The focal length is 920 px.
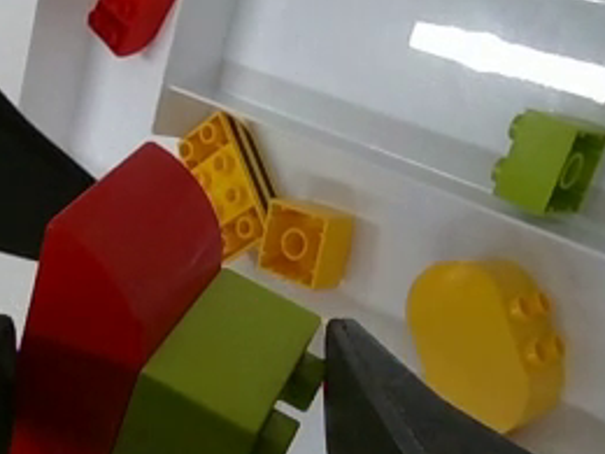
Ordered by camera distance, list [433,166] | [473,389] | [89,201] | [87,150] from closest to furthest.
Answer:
[89,201] < [473,389] < [433,166] < [87,150]

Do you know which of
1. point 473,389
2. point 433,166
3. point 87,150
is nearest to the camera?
point 473,389

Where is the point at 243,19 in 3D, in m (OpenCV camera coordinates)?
(-0.028, -0.097, 0.429)

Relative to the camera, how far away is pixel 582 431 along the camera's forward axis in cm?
33.9

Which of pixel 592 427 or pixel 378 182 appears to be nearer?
pixel 592 427

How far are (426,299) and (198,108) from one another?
159 millimetres

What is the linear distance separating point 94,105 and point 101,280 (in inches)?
15.34

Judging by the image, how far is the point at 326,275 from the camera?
388 millimetres

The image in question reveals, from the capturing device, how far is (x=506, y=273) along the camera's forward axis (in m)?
0.336

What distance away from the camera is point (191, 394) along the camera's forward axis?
0.129 metres

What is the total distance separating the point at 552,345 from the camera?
332mm

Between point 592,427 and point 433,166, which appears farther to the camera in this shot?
point 433,166

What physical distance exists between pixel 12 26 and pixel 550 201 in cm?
36.6

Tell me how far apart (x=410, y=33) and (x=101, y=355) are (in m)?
0.273

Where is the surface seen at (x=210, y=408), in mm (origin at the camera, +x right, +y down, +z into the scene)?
(-13, 25, 128)

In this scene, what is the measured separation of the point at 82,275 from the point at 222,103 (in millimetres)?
279

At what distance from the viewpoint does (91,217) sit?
12.9 cm

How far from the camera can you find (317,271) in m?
0.382

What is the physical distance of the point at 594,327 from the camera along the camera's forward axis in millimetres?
335

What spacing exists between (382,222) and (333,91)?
0.061m

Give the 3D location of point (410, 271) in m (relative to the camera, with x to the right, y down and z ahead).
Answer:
(0.043, 0.018, 0.379)

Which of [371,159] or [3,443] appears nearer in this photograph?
[3,443]

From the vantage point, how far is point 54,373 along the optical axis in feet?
0.442
